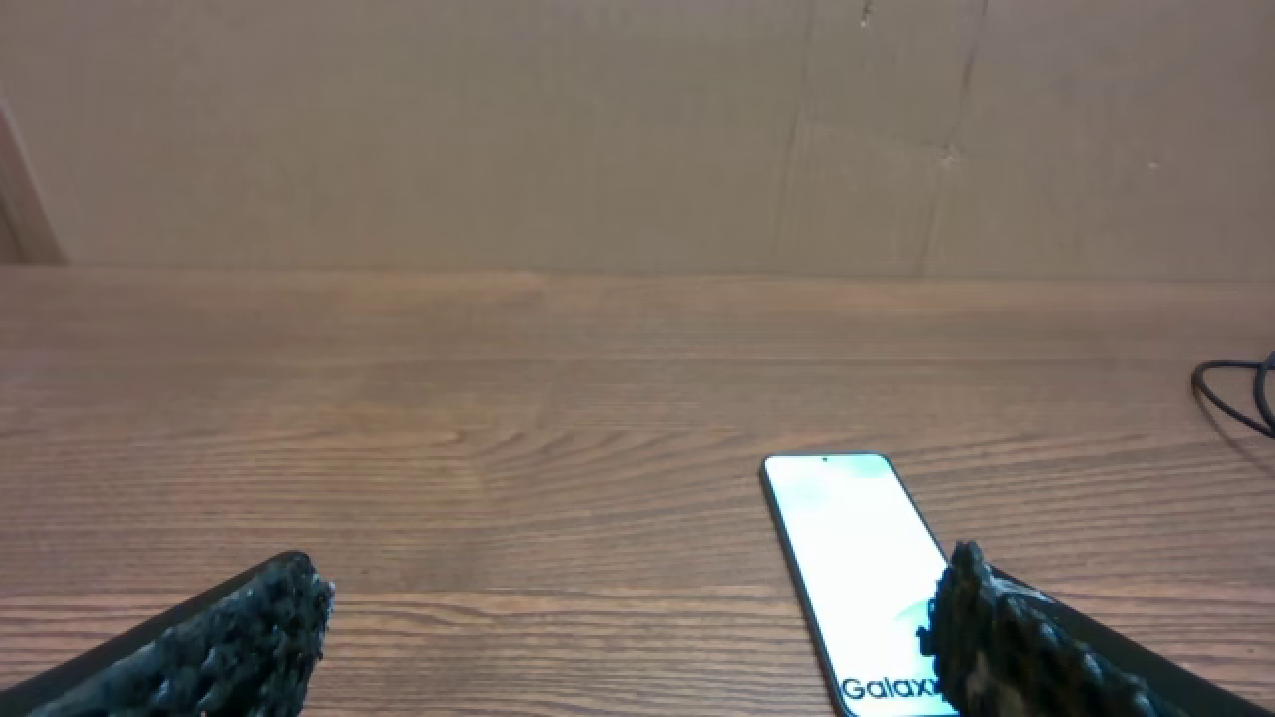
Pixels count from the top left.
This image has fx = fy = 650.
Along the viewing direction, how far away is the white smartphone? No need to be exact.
In camera coordinates, the white smartphone has a depth of 30 cm.

